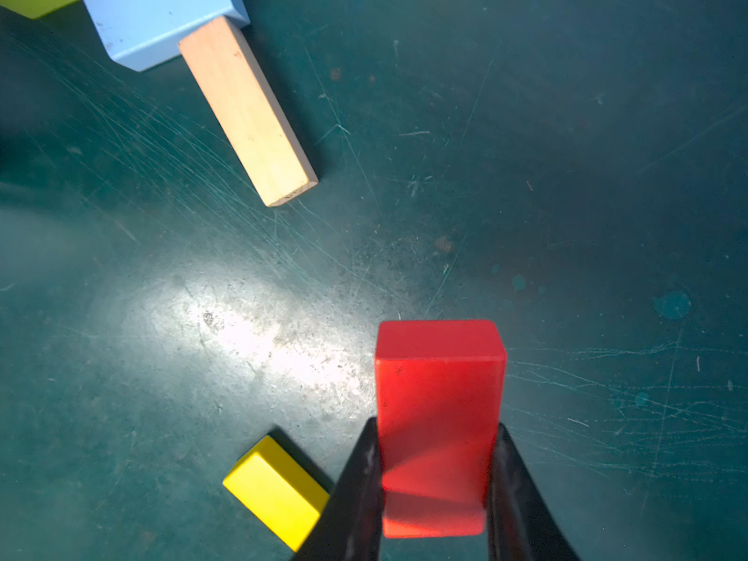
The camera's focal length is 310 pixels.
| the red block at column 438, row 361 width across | 0.029 m |
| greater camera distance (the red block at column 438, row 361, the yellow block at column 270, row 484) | the yellow block |
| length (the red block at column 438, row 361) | 0.059 m |
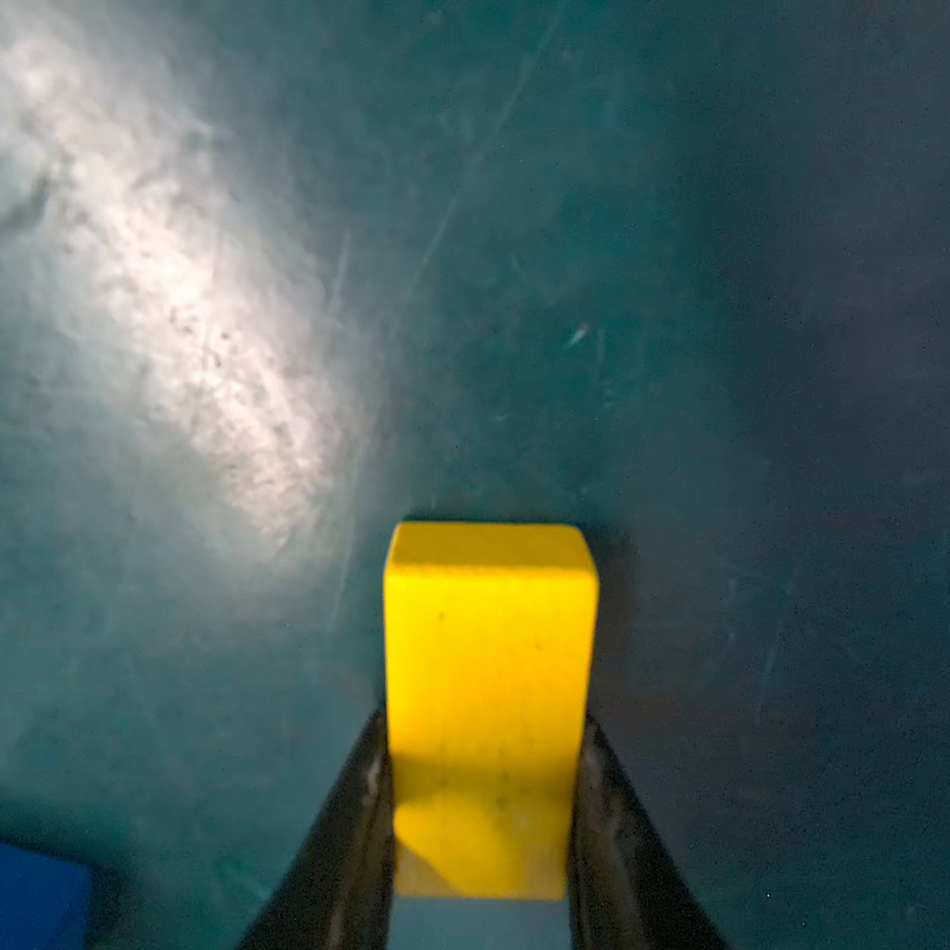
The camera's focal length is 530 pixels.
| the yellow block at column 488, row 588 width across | 0.028 m |
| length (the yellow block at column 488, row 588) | 0.058 m |
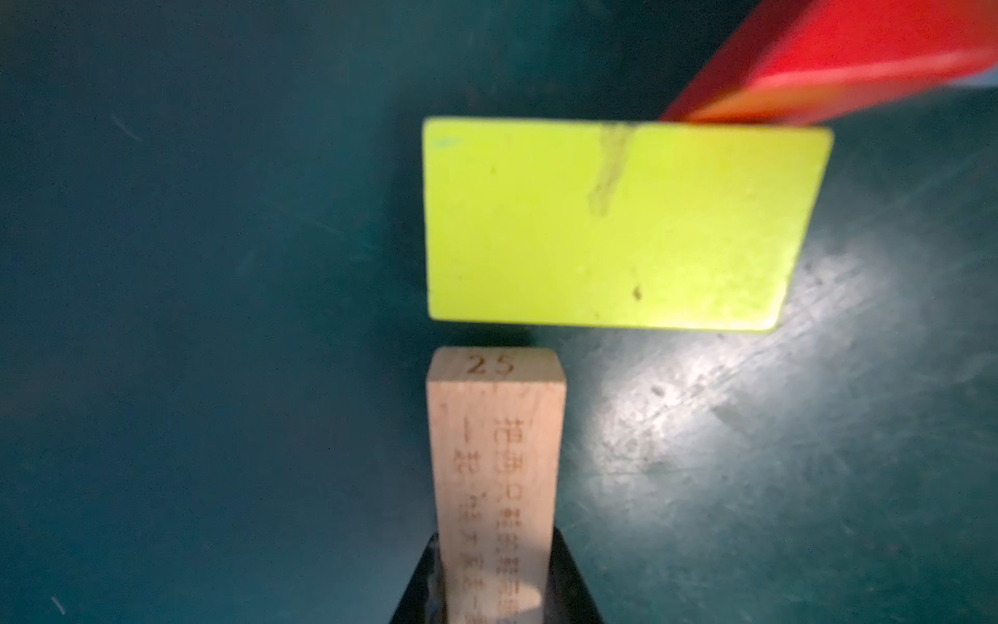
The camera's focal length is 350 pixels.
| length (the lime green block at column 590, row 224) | 0.059 m |
